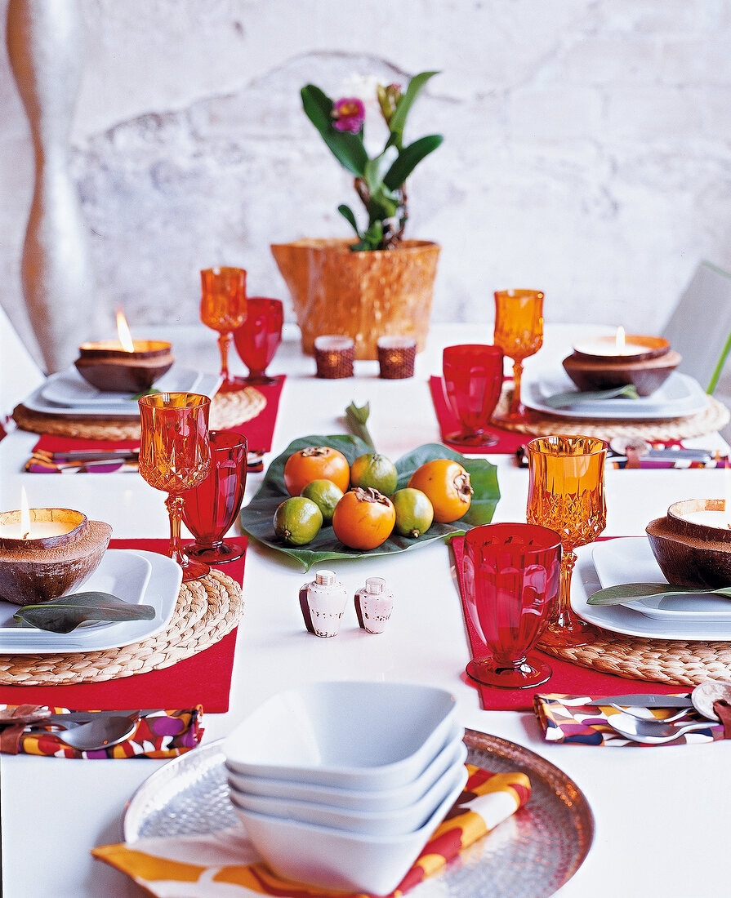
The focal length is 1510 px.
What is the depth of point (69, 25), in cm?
331.8
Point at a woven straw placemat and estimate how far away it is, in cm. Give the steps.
Position in the image: (131, 427)
Edges: (21, 428), (266, 403)
Size in the image = sqrt((266 - 21)**2 + (428 - 403)**2) = 246 px
True size ~ 33.3 cm
Distance from the camera = focal length * true size / size in the image = 1510 * 33.3 / 246 = 204.4 cm
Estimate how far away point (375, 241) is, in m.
2.477
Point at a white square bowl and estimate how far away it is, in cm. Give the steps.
Position in the image: (358, 818)
Edges: (236, 807), (462, 780)
Size in the image = sqrt((462 - 236)**2 + (807 - 780)**2) = 228 px
True size ~ 14.6 cm
Distance from the camera = focal length * true size / size in the image = 1510 * 14.6 / 228 = 96.7 cm
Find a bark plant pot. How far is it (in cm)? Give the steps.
Position in the image: (359, 290)
Edges: (286, 281), (431, 297)
Size in the image = sqrt((431 - 286)**2 + (297 - 281)**2) = 146 px
True size ~ 23.7 cm
Distance from the camera = focal length * true size / size in the image = 1510 * 23.7 / 146 = 245.1 cm
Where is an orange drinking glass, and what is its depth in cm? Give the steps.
Position in the image: (567, 513)
Edges: (567, 437), (567, 644)
Size in the image = 644 - 437 = 207 px
True size ~ 18.7 cm
Distance from the camera = focal length * true size / size in the image = 1510 * 18.7 / 207 = 136.4 cm
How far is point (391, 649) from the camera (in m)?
1.337
